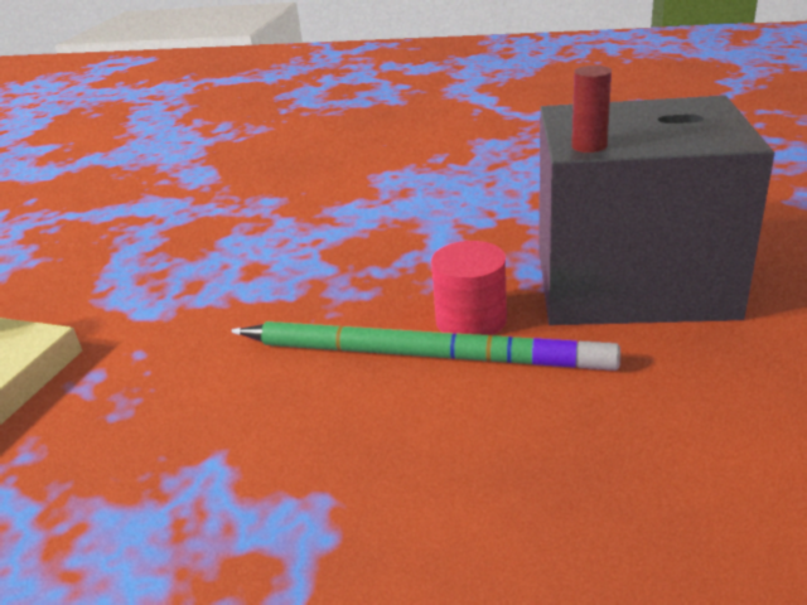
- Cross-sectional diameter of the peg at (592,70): 0.011 meters
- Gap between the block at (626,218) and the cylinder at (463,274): 0.014 meters
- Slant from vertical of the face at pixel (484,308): 0 degrees
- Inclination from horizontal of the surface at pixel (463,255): 0 degrees
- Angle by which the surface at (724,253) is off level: 90 degrees
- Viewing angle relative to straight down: 57 degrees
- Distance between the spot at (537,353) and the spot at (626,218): 0.050 meters
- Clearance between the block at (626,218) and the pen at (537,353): 0.017 meters
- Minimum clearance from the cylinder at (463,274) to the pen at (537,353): 0.005 meters
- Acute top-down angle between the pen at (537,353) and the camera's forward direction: 73 degrees
